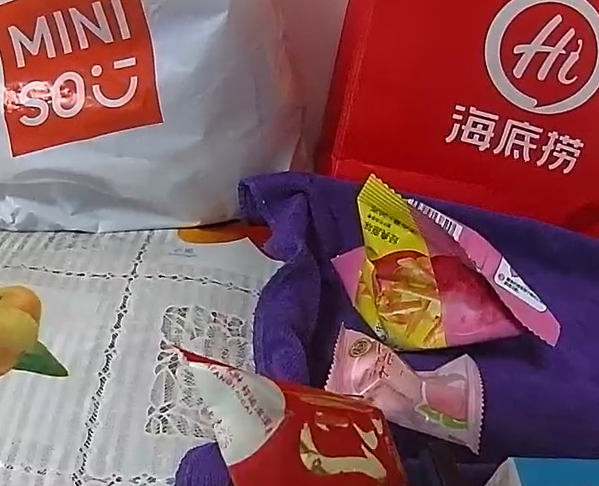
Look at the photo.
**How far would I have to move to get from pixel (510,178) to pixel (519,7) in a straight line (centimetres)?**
Around 11.8cm.

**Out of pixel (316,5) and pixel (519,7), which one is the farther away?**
Pixel (316,5).

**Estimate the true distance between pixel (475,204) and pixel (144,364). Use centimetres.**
Around 23.6cm.

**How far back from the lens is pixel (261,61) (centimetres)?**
Around 27.4cm.

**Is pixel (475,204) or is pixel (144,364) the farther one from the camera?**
Pixel (475,204).

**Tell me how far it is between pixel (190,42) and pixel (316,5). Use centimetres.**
Around 15.8cm.

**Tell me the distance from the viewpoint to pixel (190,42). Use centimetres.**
Around 24.1cm.

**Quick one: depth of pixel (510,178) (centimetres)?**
Around 32.7cm.

